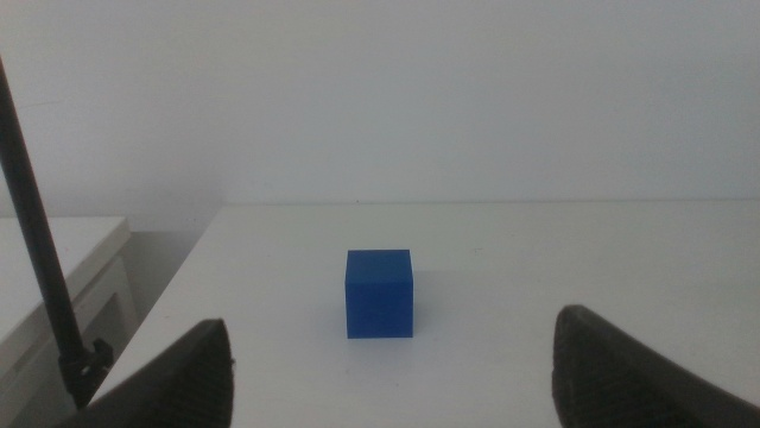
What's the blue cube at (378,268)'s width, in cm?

around 5.0 centimetres

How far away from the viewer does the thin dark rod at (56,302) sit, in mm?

around 454 millimetres

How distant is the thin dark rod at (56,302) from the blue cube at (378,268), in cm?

around 27.5 centimetres

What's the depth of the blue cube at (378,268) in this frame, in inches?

around 16.5 inches

